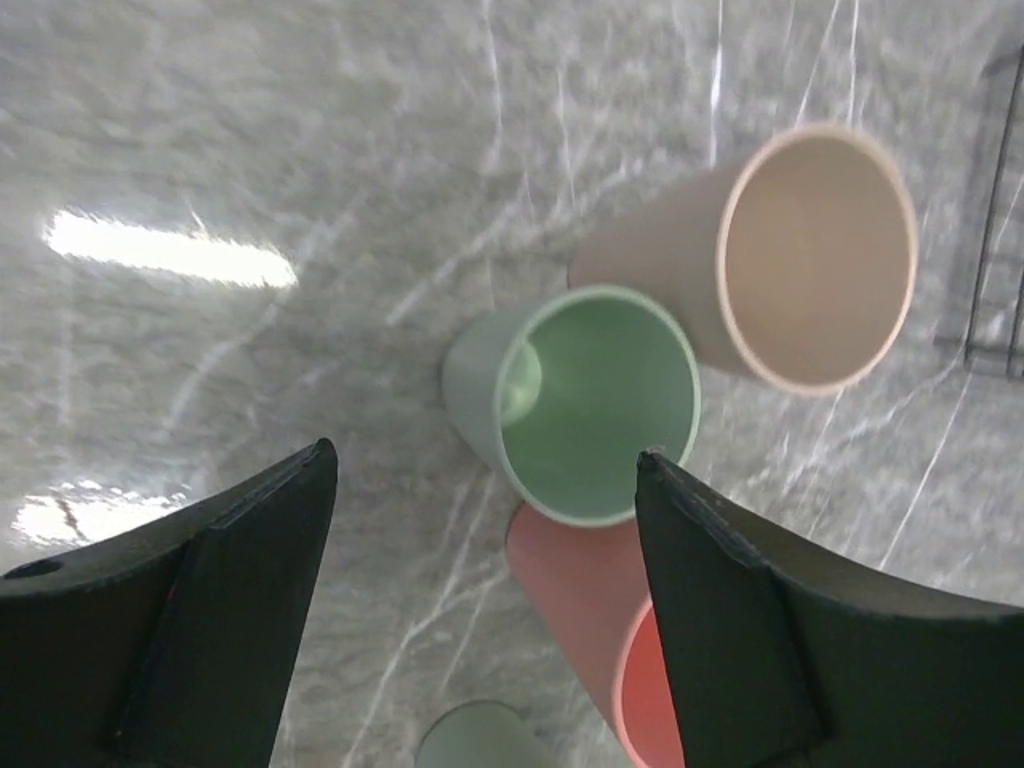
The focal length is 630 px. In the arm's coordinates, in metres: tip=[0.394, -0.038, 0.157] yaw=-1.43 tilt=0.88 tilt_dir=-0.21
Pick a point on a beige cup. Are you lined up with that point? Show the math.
Beige cup: at (780, 255)
Going straight down, the gripper lands at: (375, 405)
Error right in the picture ≈ 0.152 m
Error up in the picture ≈ 0.067 m
Picture right, in the arm's axes = (cos(yaw), sin(yaw)) = (cos(-1.43), sin(-1.43)) = (0.140, -0.990)
Picture up, in the arm's axes = (-sin(yaw), cos(yaw)) = (0.990, 0.140)
Move = error right × picture right + error up × picture up = 0.152 × (0.140, -0.990) + 0.067 × (0.990, 0.140) = (0.088, -0.141) m
Goal = tip + move = (0.394, -0.038) + (0.088, -0.141) = (0.482, -0.179) m
Length of the move = √(0.088² + (-0.141)²) = 0.166 m
Lined up (within 0.02 m)? 0.166 ≥ 0.02, so no
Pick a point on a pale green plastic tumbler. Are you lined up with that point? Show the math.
Pale green plastic tumbler: at (573, 383)
Going straight down, the gripper lands at: (375, 405)
Error right in the picture ≈ 0.085 m
Error up in the picture ≈ 0.011 m
Picture right, in the arm's axes = (cos(yaw), sin(yaw)) = (cos(-1.43), sin(-1.43)) = (0.140, -0.990)
Picture up, in the arm's axes = (-sin(yaw), cos(yaw)) = (0.990, 0.140)
Move = error right × picture right + error up × picture up = 0.085 × (0.140, -0.990) + 0.011 × (0.990, 0.140) = (0.023, -0.083) m
Goal = tip + move = (0.394, -0.038) + (0.023, -0.083) = (0.417, -0.121) m
Length of the move = √(0.023² + (-0.083)²) = 0.086 m
Lined up (within 0.02 m)? 0.086 ≥ 0.02, so no
